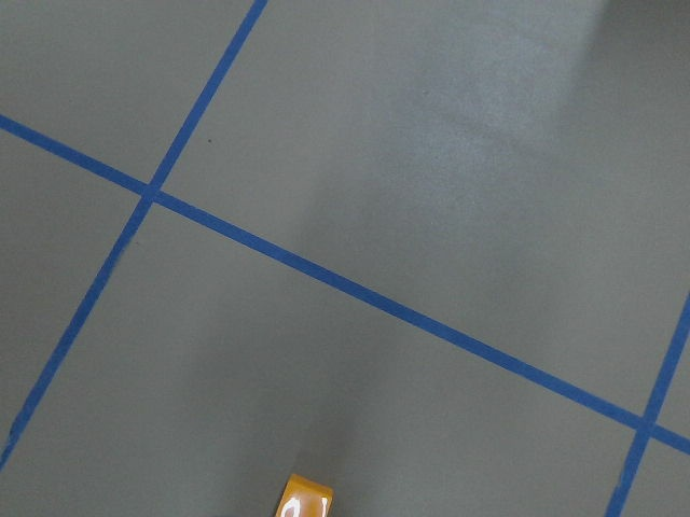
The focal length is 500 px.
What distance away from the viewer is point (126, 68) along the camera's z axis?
0.398 metres

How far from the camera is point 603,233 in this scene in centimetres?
37.4

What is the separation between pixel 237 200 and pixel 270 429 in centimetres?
16.9

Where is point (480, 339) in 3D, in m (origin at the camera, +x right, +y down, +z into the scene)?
(0.097, 0.060, 0.362)

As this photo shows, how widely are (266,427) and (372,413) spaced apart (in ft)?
0.247

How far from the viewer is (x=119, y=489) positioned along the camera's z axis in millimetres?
346

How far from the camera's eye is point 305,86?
0.394 meters

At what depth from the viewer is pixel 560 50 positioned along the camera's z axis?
0.398m

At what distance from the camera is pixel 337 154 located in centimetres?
38.5

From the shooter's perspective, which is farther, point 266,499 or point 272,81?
point 272,81

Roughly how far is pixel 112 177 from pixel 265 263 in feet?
0.450

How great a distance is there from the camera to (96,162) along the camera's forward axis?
0.385 metres

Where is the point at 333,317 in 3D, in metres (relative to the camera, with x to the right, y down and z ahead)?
(-0.009, 0.044, 0.365)

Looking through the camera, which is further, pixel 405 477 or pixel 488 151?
pixel 488 151

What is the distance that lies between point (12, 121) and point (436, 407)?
1.289 ft

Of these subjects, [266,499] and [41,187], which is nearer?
[266,499]

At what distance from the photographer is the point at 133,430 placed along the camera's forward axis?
1.156ft

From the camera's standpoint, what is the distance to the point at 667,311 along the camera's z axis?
36.4cm

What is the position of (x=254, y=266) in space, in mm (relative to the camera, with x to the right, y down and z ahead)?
(-68, 7, 371)

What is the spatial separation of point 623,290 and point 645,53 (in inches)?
7.61

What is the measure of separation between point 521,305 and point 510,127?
0.138 metres
